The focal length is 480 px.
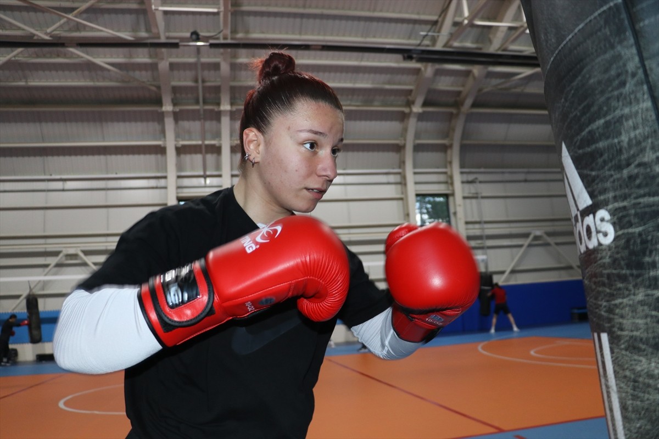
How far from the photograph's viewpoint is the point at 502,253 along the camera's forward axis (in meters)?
11.7

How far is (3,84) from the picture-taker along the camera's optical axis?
351 inches

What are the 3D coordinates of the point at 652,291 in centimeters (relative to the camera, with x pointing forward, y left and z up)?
(64, -43, -10)

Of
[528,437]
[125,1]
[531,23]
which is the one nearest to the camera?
[531,23]

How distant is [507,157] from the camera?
12062mm

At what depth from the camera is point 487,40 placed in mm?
9867

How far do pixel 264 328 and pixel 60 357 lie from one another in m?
0.51

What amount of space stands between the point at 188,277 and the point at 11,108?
10.5 meters

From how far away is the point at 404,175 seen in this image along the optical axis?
36.4 feet

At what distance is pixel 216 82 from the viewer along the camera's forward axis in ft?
31.1

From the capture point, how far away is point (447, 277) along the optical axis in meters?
1.22

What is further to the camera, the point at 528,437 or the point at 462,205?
the point at 462,205

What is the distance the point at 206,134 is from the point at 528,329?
26.5 ft

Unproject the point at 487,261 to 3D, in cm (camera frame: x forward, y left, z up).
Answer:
(1134, -375, -100)

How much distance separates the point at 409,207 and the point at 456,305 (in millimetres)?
9829

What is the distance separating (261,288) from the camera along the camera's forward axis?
3.07 ft

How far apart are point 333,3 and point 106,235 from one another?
6.50 meters

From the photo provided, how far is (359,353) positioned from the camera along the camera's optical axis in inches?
310

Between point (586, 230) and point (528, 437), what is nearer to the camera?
point (586, 230)

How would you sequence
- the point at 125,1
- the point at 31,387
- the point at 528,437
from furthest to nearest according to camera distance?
the point at 125,1
the point at 31,387
the point at 528,437

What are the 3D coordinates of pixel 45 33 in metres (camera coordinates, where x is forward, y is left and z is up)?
(7.84, 4.66, 3.05)

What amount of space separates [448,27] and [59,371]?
29.4ft

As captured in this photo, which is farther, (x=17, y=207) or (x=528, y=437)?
(x=17, y=207)
